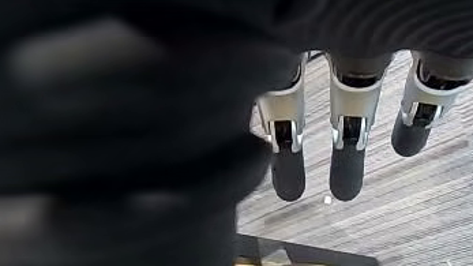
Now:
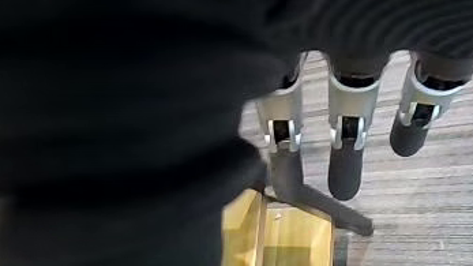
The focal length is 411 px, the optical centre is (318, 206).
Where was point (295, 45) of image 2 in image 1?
on the gripper
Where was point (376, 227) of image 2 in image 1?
[383, 263]
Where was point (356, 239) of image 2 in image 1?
out of view
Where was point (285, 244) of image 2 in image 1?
out of view
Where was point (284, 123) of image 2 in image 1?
on the gripper
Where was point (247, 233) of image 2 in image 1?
out of view
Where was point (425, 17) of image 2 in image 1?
on the gripper
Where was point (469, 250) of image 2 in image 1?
out of view
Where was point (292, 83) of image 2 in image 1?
on the gripper
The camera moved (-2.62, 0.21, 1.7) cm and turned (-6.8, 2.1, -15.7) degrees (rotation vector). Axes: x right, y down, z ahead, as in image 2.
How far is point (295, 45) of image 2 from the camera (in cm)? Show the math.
Same point in image 1: it moves with the camera, so can't triangulate
Depth by eye ≈ 6.2 cm
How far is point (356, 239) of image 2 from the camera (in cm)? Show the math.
Same point in image 1: out of view, so can't triangulate
Depth by eye ≈ 60.5 cm
